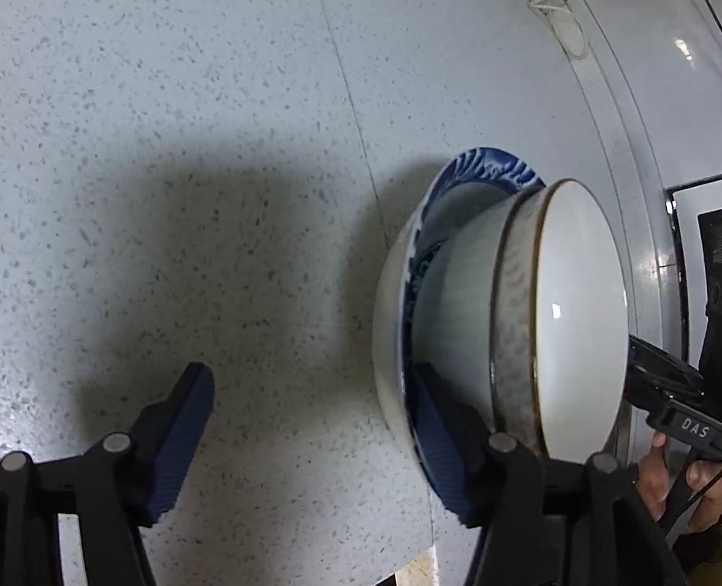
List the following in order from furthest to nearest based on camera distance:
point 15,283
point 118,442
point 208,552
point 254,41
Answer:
point 254,41, point 208,552, point 15,283, point 118,442

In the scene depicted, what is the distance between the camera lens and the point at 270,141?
6.61 inches

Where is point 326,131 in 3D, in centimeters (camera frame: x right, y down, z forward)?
(-1.7, -8.6, 18.8)

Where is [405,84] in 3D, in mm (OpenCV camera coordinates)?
(35, -143, 233)

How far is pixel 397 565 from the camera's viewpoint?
196 mm

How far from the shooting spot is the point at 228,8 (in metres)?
0.157

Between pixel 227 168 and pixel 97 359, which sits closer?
pixel 97 359

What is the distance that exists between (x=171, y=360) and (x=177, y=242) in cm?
4.8

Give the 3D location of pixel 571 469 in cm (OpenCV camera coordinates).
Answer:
(5.3, 4.4, 7.6)

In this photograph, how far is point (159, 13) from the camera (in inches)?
5.22

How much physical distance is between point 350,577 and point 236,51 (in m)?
0.298

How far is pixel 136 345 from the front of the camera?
125 mm

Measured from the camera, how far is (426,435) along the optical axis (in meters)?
0.104

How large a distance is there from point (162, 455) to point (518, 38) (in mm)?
570

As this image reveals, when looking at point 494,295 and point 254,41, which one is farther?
point 254,41

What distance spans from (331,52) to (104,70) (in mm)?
134

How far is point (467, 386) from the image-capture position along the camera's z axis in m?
0.129

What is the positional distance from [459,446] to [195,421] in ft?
0.231

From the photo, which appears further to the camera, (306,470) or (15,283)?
(306,470)

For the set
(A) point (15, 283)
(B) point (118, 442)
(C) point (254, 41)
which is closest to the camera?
(B) point (118, 442)

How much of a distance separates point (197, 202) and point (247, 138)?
0.042m

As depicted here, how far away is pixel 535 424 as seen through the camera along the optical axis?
0.109m

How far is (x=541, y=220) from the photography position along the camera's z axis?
0.407 ft
